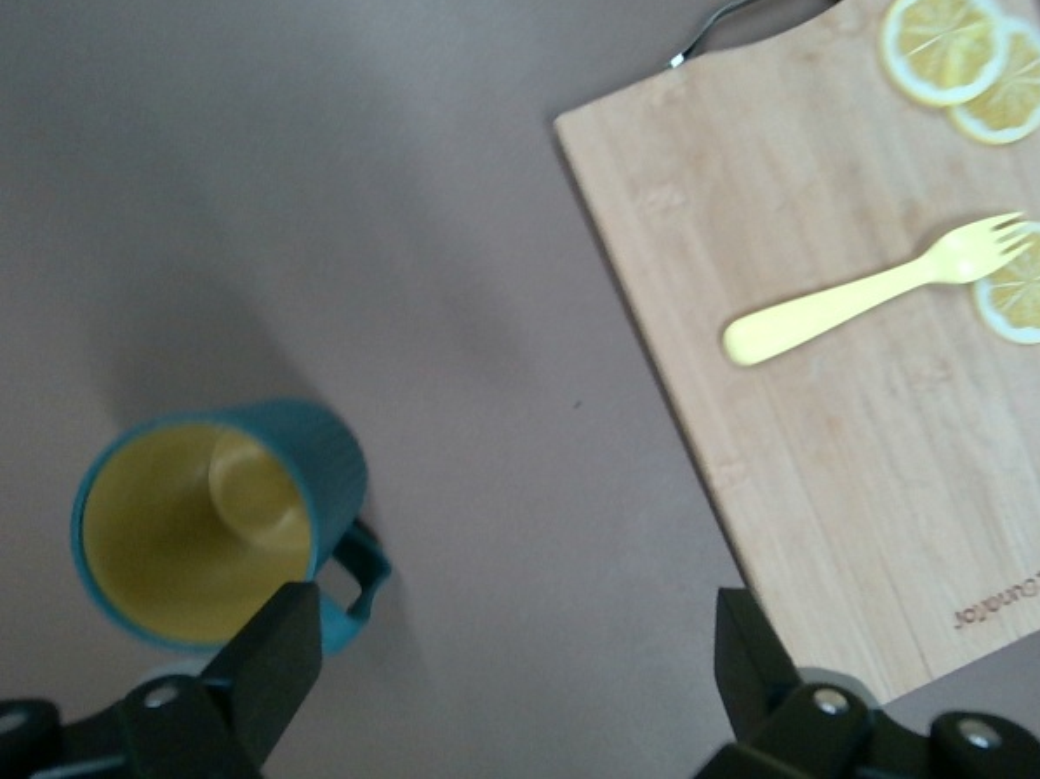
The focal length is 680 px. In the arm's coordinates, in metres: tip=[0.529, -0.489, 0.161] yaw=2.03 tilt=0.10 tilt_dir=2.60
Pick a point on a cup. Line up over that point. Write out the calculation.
Cup: at (207, 519)
Where the gripper would land: (513, 484)
Error right in the image ≈ -0.140 m
Error up in the image ≈ -0.009 m
Image right, in the arm's axes = (cos(yaw), sin(yaw)) = (cos(2.03), sin(2.03)) = (-0.443, 0.896)
Image up, in the arm's axes = (-sin(yaw), cos(yaw)) = (-0.896, -0.443)
Move = error right × image right + error up × image up = -0.140 × (-0.443, 0.896) + (-0.009) × (-0.896, -0.443) = (0.070, -0.121) m
New position = tip + move = (0.529, -0.489) + (0.070, -0.121) = (0.599, -0.610) m
Distance to move = √(0.070² + (-0.121)²) = 0.140 m
Lined up before the move (within 0.02 m)? 0.140 ≥ 0.02, so no
